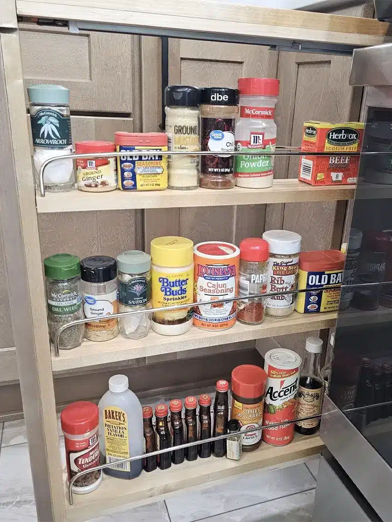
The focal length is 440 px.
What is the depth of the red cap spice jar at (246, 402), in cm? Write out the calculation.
Edge pixels: (249, 364), (246, 451)
Actual span ≈ 17.6 cm
Apparent span = sqrt((249 - 246)^2 + (451 - 364)^2) = 87 px
Depth = focal length * actual span / apparent span = 440 * 17.6 / 87 = 89.0 cm
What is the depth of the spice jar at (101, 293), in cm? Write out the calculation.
Edge pixels: (98, 255), (101, 341)
Actual span ≈ 14.6 cm
Apparent span = sqrt((101 - 98)^2 + (341 - 255)^2) = 86 px
Depth = focal length * actual span / apparent span = 440 * 14.6 / 86 = 74.7 cm
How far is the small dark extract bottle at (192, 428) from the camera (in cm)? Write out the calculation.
Edge pixels: (190, 396), (191, 461)
Actual span ≈ 13.2 cm
Apparent span = sqrt((191 - 190)^2 + (461 - 396)^2) = 65 px
Depth = focal length * actual span / apparent span = 440 * 13.2 / 65 = 89.4 cm
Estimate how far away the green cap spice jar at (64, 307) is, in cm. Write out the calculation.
Edge pixels: (61, 253), (67, 349)
Actual span ≈ 15.7 cm
Apparent span = sqrt((67 - 61)^2 + (349 - 253)^2) = 96 px
Depth = focal length * actual span / apparent span = 440 * 15.7 / 96 = 72.0 cm
